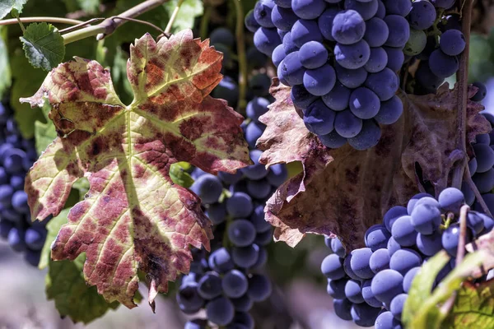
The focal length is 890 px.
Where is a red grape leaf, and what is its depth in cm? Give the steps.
Location: (134, 160)
Edges: (102, 294), (166, 39)
Size in pixels = sqrt((166 - 102)^2 + (294 - 39)^2) = 263 px
Actual size: about 11.7 cm
Distance = focal length * actual size / size in pixels = 890 * 11.7 / 263 = 39.6 cm
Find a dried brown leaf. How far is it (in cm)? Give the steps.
Location: (356, 173)
Edges: (266, 206), (487, 122)
Size in pixels = sqrt((487 - 266)^2 + (206 - 122)^2) = 236 px
Actual size: about 10.3 cm
Distance = focal length * actual size / size in pixels = 890 * 10.3 / 236 = 38.8 cm
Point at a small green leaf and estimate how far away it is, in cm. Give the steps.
Location: (70, 281)
Edges: (46, 225), (88, 322)
Size in pixels = sqrt((88 - 46)^2 + (322 - 225)^2) = 106 px
Actual size: about 5.9 cm
Distance = focal length * actual size / size in pixels = 890 * 5.9 / 106 = 49.5 cm
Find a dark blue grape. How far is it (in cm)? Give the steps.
Location: (387, 285)
Edges: (376, 298), (398, 272)
Size in pixels = sqrt((398 - 376)^2 + (298 - 272)^2) = 34 px
Actual size: about 1.3 cm
Distance = focal length * actual size / size in pixels = 890 * 1.3 / 34 = 34.0 cm
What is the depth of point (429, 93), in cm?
39.8
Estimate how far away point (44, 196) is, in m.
0.400
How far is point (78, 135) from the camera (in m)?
0.403
